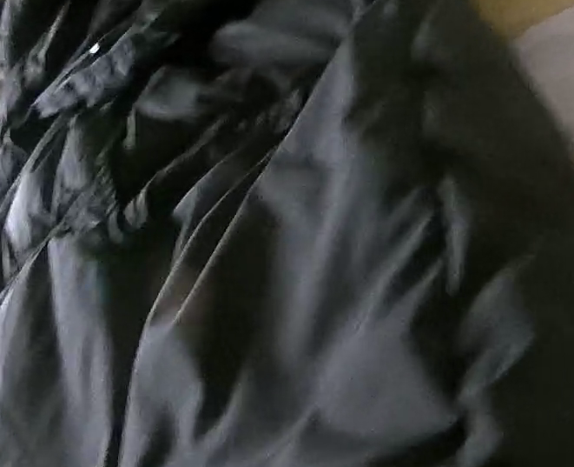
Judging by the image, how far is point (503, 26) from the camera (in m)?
0.155

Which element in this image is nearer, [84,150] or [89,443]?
[89,443]

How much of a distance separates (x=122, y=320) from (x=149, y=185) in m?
0.047

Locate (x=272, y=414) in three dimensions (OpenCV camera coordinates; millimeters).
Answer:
(-3, 33, 95)

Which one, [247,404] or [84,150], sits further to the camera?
[84,150]

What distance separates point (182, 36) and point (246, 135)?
0.071 m

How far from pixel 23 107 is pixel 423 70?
0.347 metres

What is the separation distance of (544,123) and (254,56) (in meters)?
0.108

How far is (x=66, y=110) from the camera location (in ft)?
0.947

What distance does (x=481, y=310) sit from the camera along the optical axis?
0.080m

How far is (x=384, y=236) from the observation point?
0.303 ft

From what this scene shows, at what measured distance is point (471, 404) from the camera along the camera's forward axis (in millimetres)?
74

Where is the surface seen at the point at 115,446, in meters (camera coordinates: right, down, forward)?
(-0.054, 0.062, 0.148)

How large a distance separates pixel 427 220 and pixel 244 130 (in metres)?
0.096

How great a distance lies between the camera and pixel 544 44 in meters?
0.140

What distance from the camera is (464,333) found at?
0.261 ft

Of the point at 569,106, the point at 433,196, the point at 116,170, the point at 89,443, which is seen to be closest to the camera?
the point at 433,196

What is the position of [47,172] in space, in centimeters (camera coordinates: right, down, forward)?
(-11.8, -3.3, 24.4)

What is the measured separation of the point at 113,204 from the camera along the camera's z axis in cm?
19.4

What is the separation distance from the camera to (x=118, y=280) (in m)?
0.172

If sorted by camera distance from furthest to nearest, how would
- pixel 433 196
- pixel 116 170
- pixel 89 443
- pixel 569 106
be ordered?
pixel 116 170
pixel 89 443
pixel 569 106
pixel 433 196

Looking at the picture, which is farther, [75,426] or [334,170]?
[75,426]

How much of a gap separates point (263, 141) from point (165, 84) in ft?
0.205
